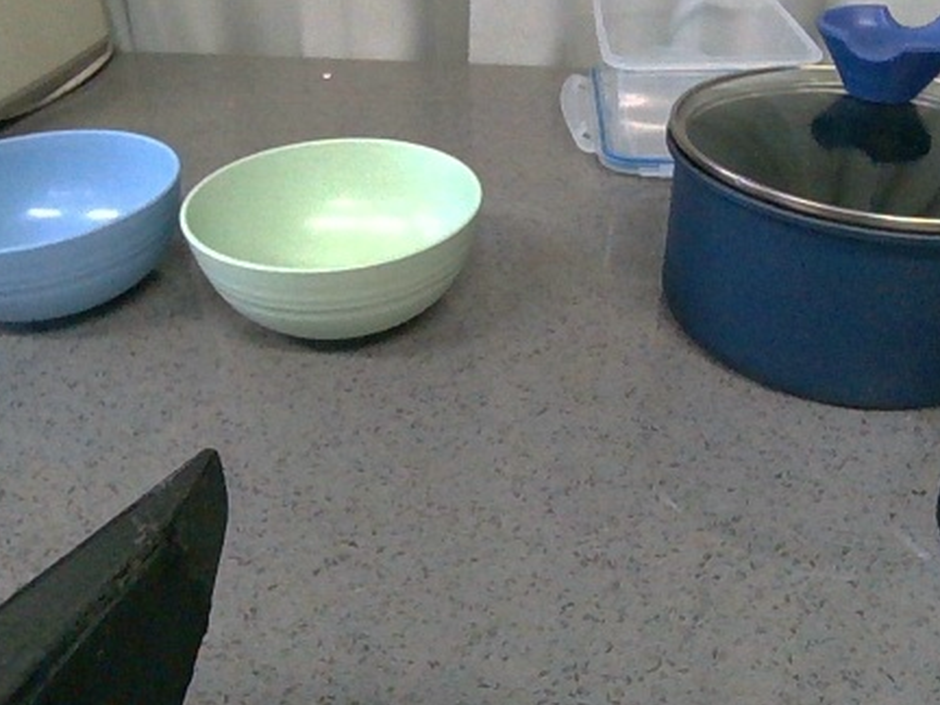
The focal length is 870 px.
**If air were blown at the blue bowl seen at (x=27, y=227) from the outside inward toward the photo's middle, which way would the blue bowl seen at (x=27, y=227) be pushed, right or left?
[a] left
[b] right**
[b]

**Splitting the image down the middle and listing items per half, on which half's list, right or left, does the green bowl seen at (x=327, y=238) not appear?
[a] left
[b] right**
[b]

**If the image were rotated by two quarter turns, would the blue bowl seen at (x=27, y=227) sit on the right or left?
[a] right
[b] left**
[a]

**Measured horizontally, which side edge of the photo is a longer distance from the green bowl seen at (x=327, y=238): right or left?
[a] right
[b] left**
[a]

